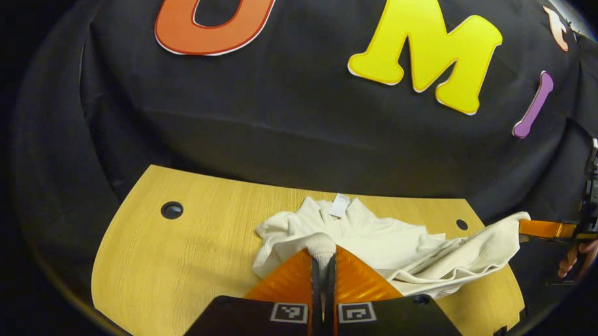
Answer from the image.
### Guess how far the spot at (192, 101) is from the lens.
Approx. 38.7 centimeters.

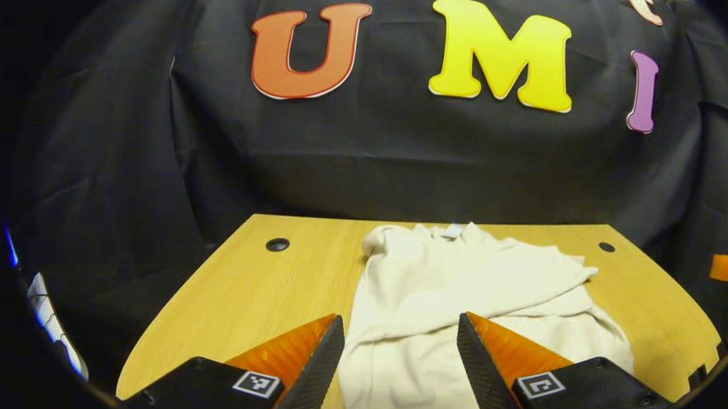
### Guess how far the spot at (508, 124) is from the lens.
Approx. 48.2 centimeters.

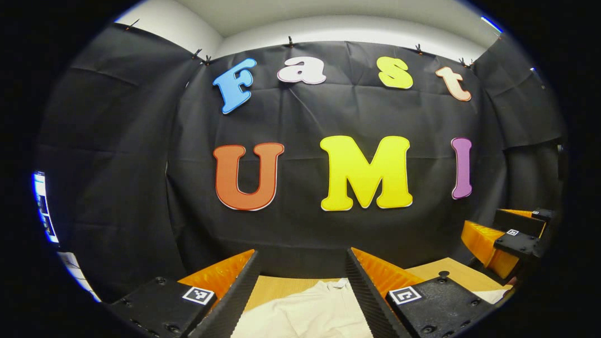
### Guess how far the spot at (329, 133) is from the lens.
Approx. 64.5 centimeters.

